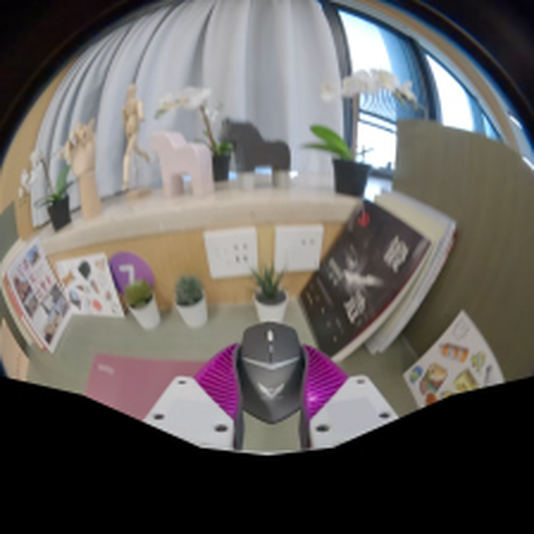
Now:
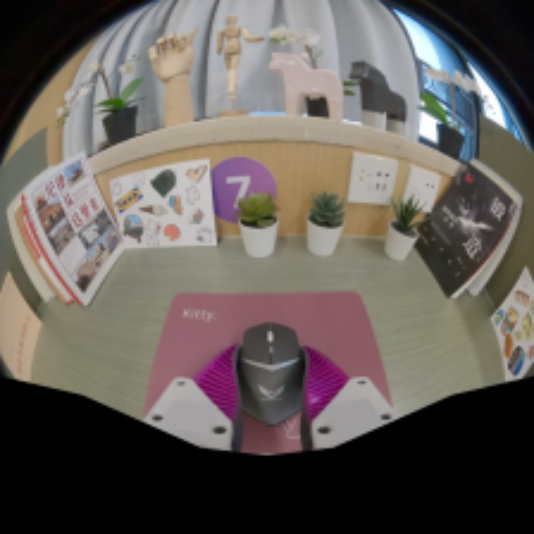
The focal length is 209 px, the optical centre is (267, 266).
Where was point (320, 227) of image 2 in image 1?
[182, 308]
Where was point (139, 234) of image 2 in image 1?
[79, 304]
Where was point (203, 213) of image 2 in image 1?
[111, 293]
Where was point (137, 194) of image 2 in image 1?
[71, 275]
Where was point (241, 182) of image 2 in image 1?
[128, 270]
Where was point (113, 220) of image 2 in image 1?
[62, 292]
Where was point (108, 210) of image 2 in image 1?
[58, 284]
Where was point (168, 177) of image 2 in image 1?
[85, 265]
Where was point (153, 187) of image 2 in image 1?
[79, 272]
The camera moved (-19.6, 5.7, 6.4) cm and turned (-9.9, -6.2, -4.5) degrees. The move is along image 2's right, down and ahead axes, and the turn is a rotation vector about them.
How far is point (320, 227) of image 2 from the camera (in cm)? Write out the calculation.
In image 1: (182, 308)
Lens distortion: too large to triangulate
Depth by eye ≈ 29.8 cm
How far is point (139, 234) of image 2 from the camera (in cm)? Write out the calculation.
In image 1: (79, 304)
Lens distortion: too large to triangulate
Depth by eye ≈ 35.2 cm
